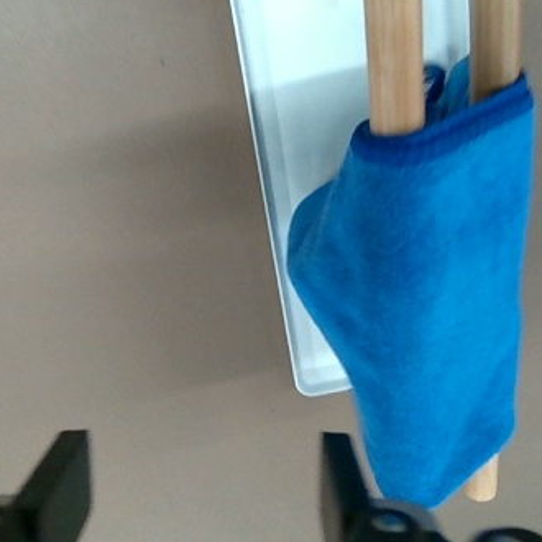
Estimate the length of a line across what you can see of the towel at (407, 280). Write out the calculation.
Actual size ≈ 9.0 cm
Edge pixels: (289, 273), (519, 288)
Size in the image = √((519 − 289)² + (288 − 273)²) = 230 px
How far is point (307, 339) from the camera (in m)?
0.36
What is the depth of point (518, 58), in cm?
19.9
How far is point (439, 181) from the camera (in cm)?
18.2
